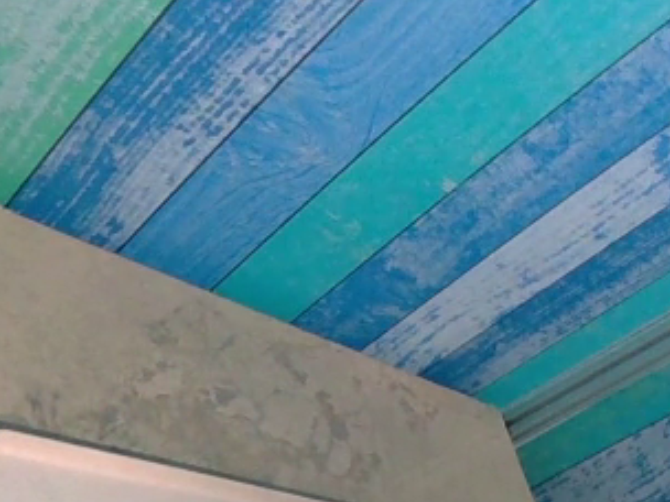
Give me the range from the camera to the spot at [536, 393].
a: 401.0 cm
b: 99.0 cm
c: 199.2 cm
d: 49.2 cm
b
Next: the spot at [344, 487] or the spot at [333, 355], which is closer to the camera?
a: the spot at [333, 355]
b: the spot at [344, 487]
b
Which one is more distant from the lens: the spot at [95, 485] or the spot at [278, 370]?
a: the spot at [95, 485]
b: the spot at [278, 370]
b
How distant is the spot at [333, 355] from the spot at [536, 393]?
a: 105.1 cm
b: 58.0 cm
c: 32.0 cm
c
